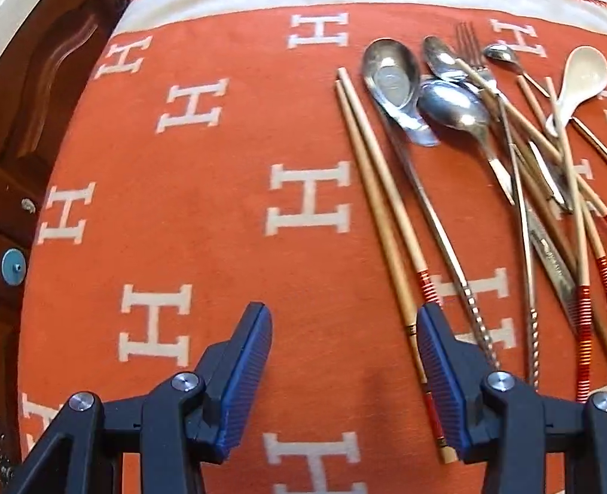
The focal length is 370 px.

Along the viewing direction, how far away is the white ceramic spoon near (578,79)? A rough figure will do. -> about 22 centimetres
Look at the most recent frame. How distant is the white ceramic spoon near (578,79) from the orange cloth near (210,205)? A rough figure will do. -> about 30 centimetres
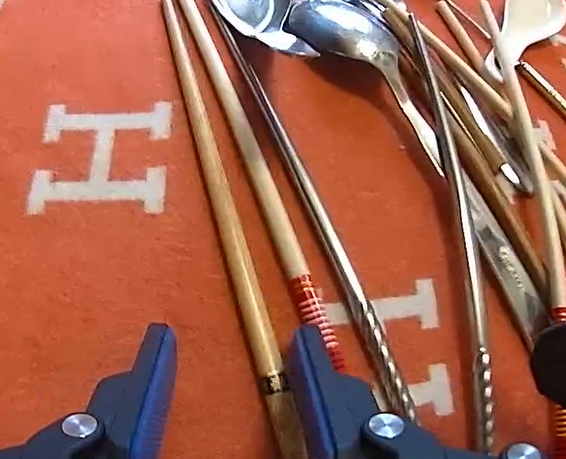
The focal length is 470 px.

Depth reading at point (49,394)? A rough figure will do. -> about 12 centimetres
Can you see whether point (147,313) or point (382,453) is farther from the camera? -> point (147,313)
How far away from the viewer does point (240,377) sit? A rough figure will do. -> about 13 centimetres
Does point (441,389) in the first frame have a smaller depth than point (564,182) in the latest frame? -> yep
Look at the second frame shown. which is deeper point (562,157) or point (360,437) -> point (562,157)
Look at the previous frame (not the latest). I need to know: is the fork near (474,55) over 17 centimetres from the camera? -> yep
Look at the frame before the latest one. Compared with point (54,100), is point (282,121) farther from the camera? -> nope
